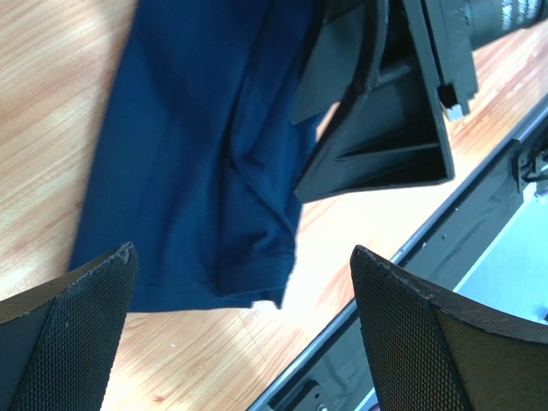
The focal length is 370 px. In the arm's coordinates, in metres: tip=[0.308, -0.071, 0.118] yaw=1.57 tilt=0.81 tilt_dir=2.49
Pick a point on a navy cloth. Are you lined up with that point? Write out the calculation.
Navy cloth: pixel (202, 154)
Spot straight below the gripper: (151, 200)
Offset right in the picture ≈ 0.036 m
Offset up in the picture ≈ 0.028 m
Picture right, in the arm's axes = (cos(yaw), sin(yaw)) = (cos(1.57), sin(1.57)) = (0.001, 1.000)
Picture up, in the arm's axes = (-sin(yaw), cos(yaw)) = (-1.000, 0.001)
Move = offset right · picture right + offset up · picture up = 0.036 · (0.001, 1.000) + 0.028 · (-1.000, 0.001) = (-0.028, 0.036) m
Target = tip + move = (0.308, -0.071) + (-0.028, 0.036) = (0.280, -0.035) m
Length of the move = √((-0.028)² + 0.036²) = 0.046 m
Lined up (within 0.02 m)? 0.046 ≥ 0.02, so no
